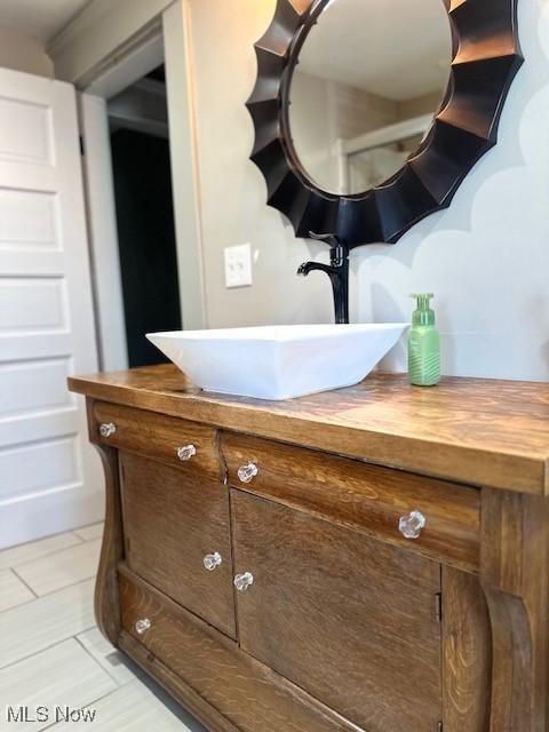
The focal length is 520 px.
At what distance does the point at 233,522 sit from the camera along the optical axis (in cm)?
101

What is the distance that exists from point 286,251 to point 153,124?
174cm

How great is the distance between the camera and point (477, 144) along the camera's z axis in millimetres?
1035

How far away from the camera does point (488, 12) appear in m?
1.00

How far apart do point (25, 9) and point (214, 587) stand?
2320 millimetres

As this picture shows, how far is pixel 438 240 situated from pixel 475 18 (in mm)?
425

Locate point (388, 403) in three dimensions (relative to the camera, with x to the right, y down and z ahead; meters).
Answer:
(0.19, 0.06, 0.86)

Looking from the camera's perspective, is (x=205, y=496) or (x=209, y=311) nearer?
(x=205, y=496)

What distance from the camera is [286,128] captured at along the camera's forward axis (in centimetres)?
140

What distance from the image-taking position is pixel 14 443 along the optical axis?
2227 mm

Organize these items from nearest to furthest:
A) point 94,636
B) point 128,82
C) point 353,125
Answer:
1. point 353,125
2. point 94,636
3. point 128,82

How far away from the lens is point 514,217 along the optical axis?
40.2 inches

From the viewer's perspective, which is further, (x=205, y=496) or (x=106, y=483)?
(x=106, y=483)

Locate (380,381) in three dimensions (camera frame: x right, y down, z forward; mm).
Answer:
(225, 33, 1110)

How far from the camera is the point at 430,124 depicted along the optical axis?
3.63 feet

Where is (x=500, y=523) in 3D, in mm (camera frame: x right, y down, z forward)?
(258, 180, 595)

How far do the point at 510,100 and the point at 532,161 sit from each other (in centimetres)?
13

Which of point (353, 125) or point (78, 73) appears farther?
point (78, 73)

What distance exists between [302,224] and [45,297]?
4.60 feet

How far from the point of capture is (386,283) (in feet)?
4.14

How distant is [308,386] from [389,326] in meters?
0.20

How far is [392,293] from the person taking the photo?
49.2 inches

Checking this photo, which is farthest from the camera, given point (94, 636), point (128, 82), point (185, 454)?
point (128, 82)
